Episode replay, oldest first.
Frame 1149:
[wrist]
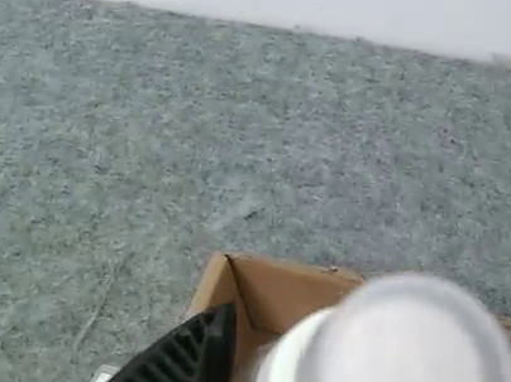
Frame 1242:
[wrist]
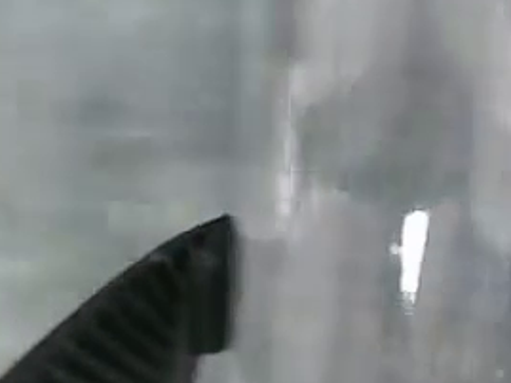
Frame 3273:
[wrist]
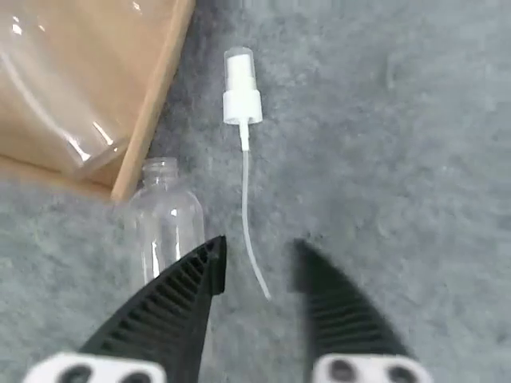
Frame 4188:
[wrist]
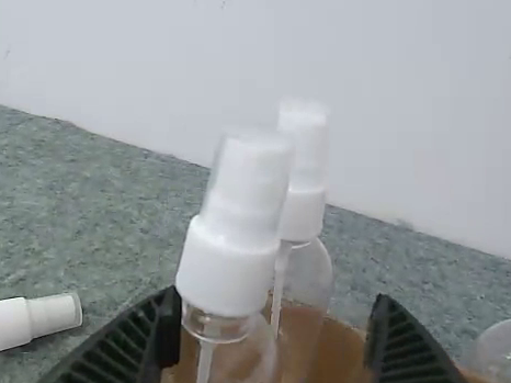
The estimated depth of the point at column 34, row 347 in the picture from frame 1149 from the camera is 314mm.
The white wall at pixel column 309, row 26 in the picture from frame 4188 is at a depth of 344mm.
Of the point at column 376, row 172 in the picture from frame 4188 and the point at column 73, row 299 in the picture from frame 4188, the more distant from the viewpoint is the point at column 376, row 172 in the picture from frame 4188.
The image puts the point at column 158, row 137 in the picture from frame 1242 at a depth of 132mm.
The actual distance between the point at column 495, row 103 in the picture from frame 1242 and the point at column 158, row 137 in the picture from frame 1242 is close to 51mm.
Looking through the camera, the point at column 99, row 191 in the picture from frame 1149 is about 369mm away.
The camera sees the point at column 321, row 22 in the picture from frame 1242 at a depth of 114mm.
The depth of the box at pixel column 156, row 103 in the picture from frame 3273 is 197mm.
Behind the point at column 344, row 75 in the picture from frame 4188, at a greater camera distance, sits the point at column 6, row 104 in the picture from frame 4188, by 109mm.
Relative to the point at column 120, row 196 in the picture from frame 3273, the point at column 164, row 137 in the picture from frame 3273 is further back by 32mm.
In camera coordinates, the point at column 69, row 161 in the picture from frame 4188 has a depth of 388mm.
